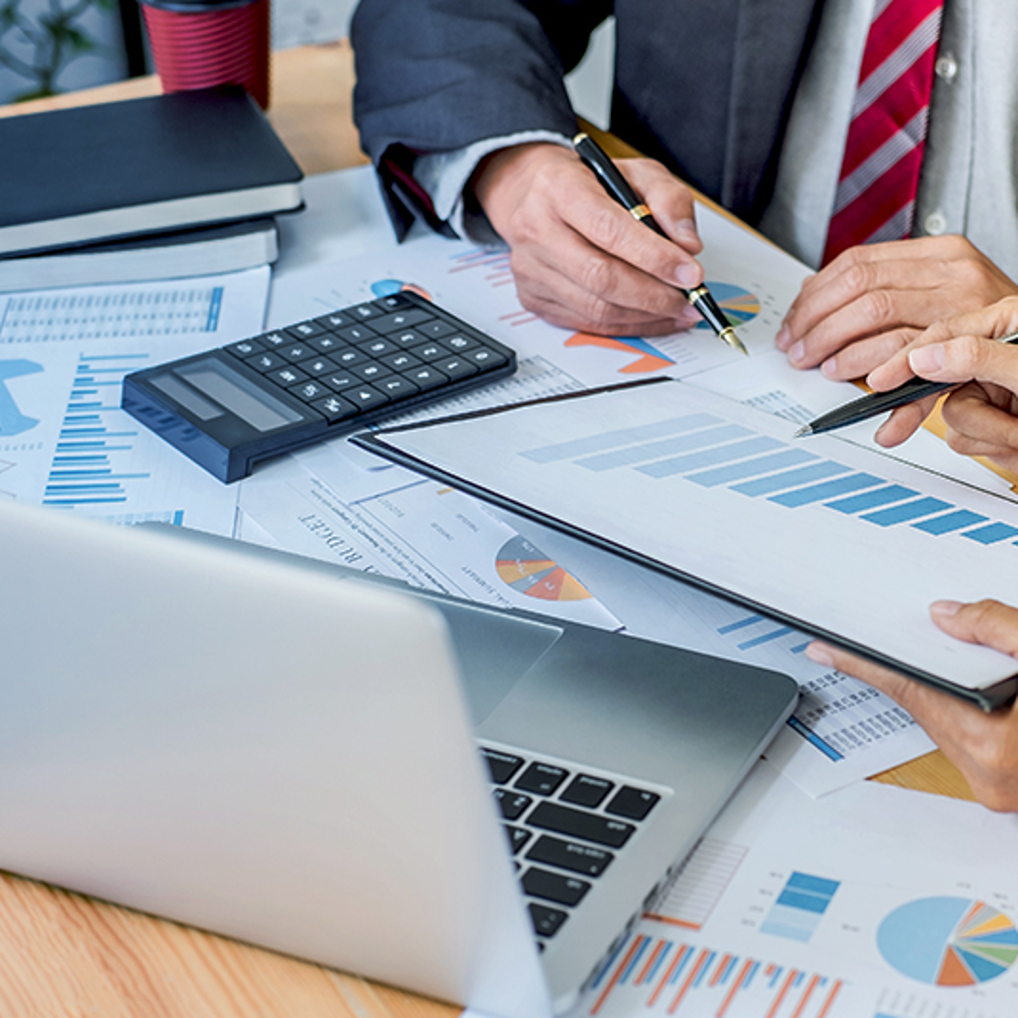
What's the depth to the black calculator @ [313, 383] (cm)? 71.9 centimetres
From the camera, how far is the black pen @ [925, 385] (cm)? 70.4 centimetres
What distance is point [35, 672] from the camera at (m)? 0.464 metres
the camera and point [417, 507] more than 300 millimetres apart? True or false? true
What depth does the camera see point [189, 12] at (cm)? 91.0 centimetres
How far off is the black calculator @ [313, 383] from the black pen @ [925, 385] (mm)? 238 millimetres
